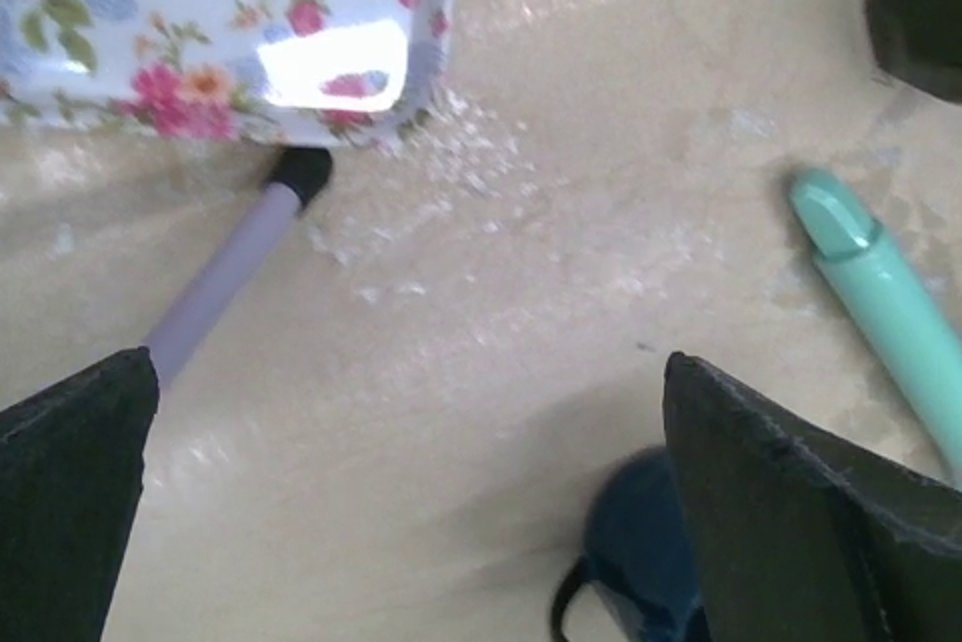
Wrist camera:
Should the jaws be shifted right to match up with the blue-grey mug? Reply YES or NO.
YES.
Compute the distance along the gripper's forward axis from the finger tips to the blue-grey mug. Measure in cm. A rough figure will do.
It's 4 cm.
